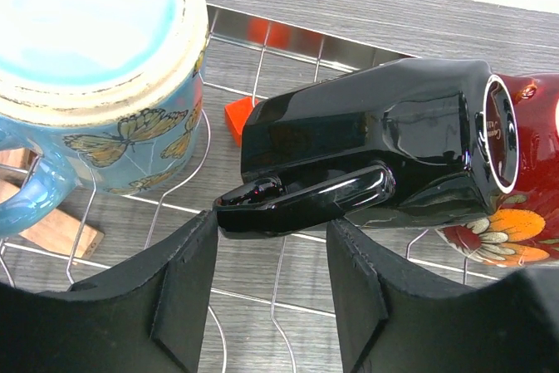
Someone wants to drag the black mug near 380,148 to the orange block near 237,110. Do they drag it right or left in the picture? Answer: left
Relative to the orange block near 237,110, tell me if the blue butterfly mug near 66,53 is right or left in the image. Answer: left
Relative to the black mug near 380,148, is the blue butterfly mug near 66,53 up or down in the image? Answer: up
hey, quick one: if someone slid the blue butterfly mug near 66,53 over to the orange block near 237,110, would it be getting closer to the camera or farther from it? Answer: farther
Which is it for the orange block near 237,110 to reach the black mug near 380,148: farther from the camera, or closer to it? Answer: closer
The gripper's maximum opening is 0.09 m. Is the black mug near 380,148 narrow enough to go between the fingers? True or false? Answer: True
